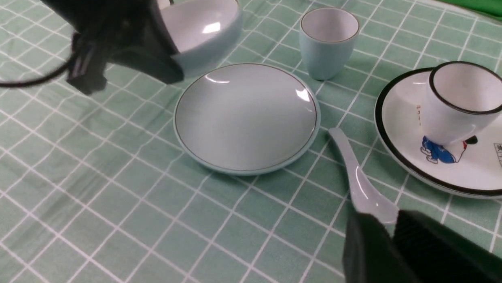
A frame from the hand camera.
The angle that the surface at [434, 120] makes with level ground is 74 degrees.
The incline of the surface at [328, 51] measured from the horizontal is 77 degrees.
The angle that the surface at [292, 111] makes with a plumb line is 77 degrees.
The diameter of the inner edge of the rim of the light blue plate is 16 cm.
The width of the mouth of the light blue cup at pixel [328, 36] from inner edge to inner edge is 7 cm.
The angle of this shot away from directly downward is 37 degrees.
